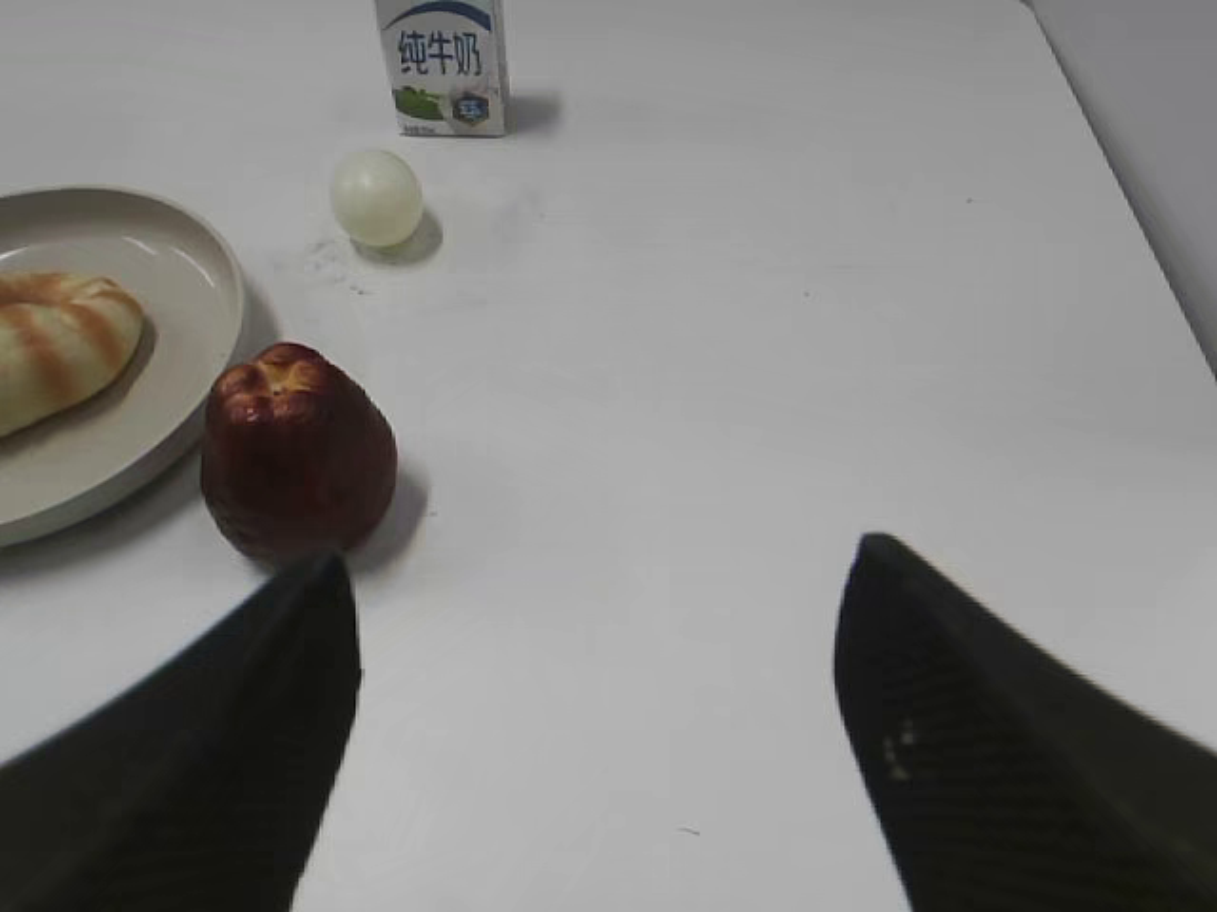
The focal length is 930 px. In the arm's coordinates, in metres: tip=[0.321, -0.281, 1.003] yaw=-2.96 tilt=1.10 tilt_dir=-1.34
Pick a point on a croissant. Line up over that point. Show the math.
Croissant: at (57, 346)
Going straight down, the gripper lands: below the picture
Error right in the picture ≈ -0.258 m
Error up in the picture ≈ 0.239 m
Picture right, in the arm's axes = (cos(yaw), sin(yaw)) = (cos(-2.96), sin(-2.96)) = (-0.984, -0.181)
Picture up, in the arm's axes = (-sin(yaw), cos(yaw)) = (0.181, -0.984)
Move = error right × picture right + error up × picture up = -0.258 × (-0.984, -0.181) + 0.239 × (0.181, -0.984) = (0.297, -0.188) m
New position = tip + move = (0.321, -0.281) + (0.297, -0.188) = (0.618, -0.469) m
Length of the move = √(0.297² + (-0.188)²) = 0.352 m
Lined up before moving (within 0.02 m)? 0.352 ≥ 0.02, so no
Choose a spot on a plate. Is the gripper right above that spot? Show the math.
Plate: at (173, 409)
Going straight down, the gripper lands: below the picture
Error right in the picture ≈ -0.219 m
Error up in the picture ≈ 0.227 m
Picture right, in the arm's axes = (cos(yaw), sin(yaw)) = (cos(-2.96), sin(-2.96)) = (-0.984, -0.181)
Picture up, in the arm's axes = (-sin(yaw), cos(yaw)) = (0.181, -0.984)
Move = error right × picture right + error up × picture up = -0.219 × (-0.984, -0.181) + 0.227 × (0.181, -0.984) = (0.257, -0.184) m
New position = tip + move = (0.321, -0.281) + (0.257, -0.184) = (0.578, -0.465) m
Length of the move = √(0.257² + (-0.184)²) = 0.316 m
Lined up (within 0.02 m)? 0.316 ≥ 0.02, so no
